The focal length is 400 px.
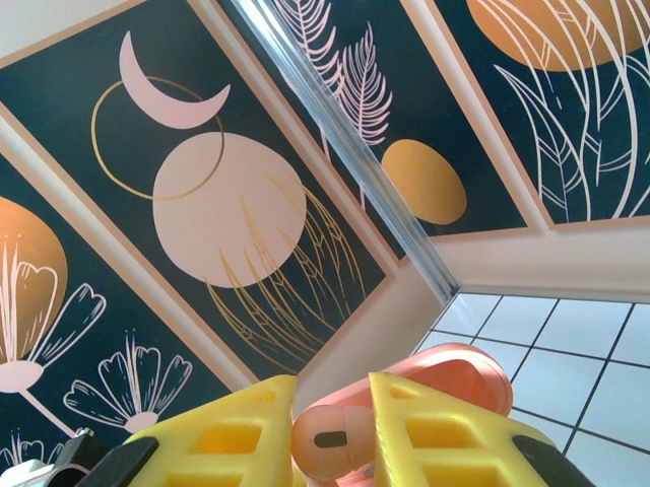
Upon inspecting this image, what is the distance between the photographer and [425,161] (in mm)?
671

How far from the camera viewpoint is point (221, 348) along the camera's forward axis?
0.633 m

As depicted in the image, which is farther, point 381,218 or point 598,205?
point 381,218

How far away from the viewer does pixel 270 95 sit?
691 millimetres

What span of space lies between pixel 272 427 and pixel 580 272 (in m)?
0.660

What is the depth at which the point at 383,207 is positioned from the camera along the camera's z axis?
2.568 ft

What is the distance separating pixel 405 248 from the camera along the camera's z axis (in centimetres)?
81.3

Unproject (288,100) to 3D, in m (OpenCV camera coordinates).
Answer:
(-0.063, -0.260, 0.708)

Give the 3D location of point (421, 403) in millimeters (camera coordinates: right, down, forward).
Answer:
(18, 29, 74)

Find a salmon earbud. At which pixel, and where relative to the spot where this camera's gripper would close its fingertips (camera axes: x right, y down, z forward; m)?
(327, 442), offset (-0.001, 0.006, -0.010)

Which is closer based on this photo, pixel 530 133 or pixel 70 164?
pixel 530 133

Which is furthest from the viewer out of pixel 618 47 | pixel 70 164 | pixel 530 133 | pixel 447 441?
pixel 70 164

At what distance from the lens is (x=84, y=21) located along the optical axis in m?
0.560

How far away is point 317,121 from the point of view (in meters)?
0.730

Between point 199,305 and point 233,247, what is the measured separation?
4.18 inches

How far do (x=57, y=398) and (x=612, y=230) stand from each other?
0.762 meters

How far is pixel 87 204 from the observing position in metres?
0.552

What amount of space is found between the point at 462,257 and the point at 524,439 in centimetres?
75.0
